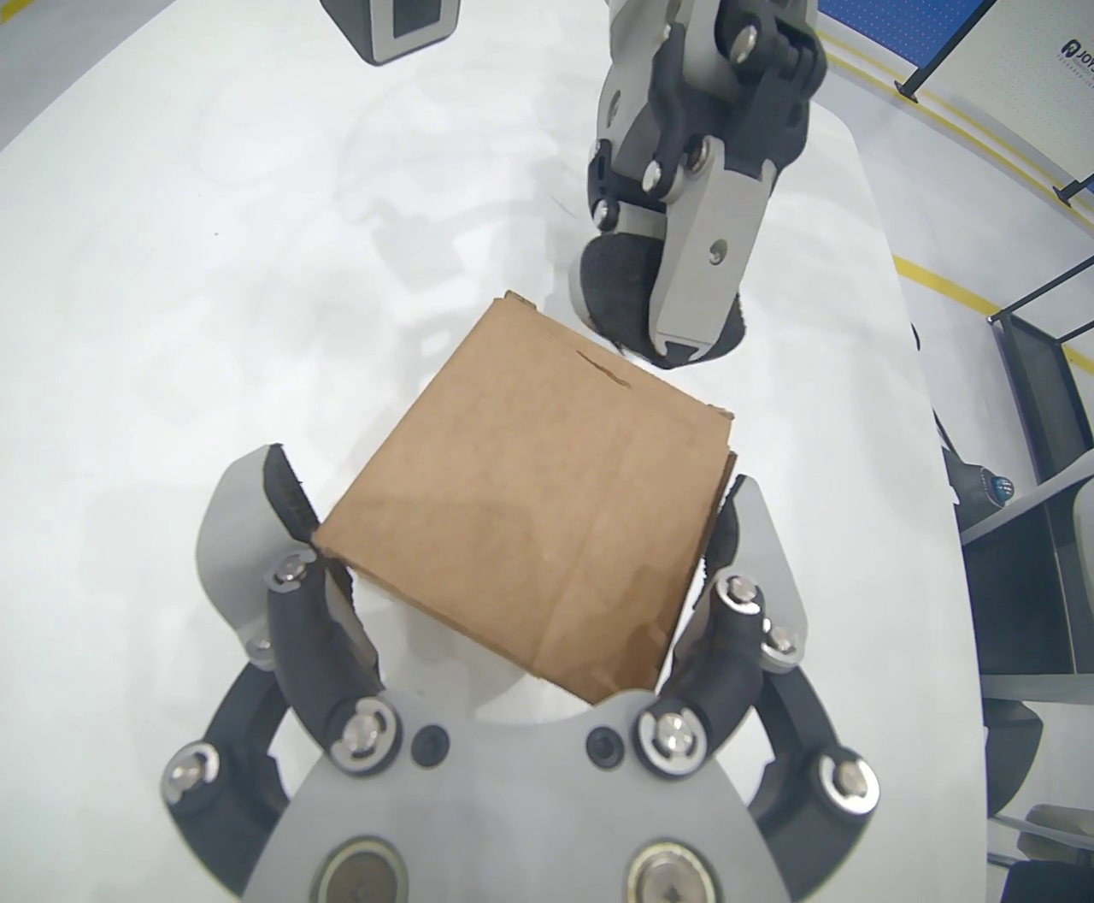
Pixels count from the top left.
Q: Give me the width of the carton, please. I need it in millimeters. Digits only.
A: 81
Q: Estimate the camera's range to the carton. I need it in millimeters. Digits only.
A: 92
